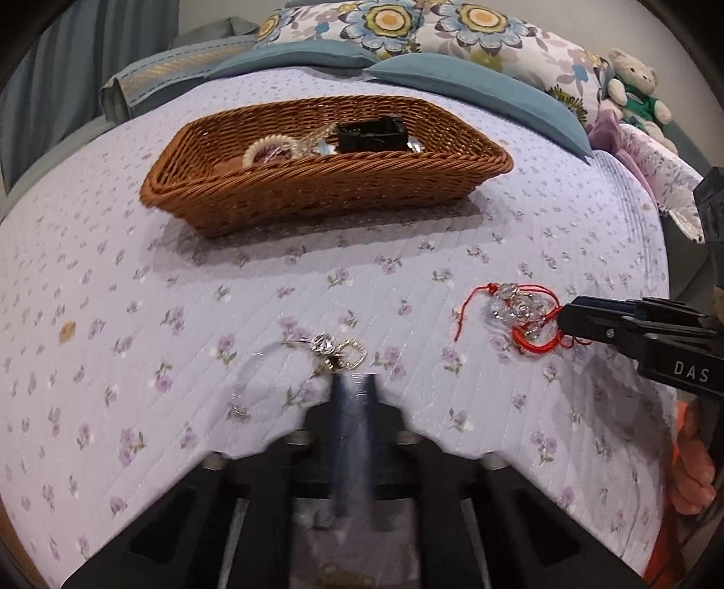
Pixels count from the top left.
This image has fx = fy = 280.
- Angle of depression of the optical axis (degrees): 49°
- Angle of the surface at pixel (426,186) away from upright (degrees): 26°
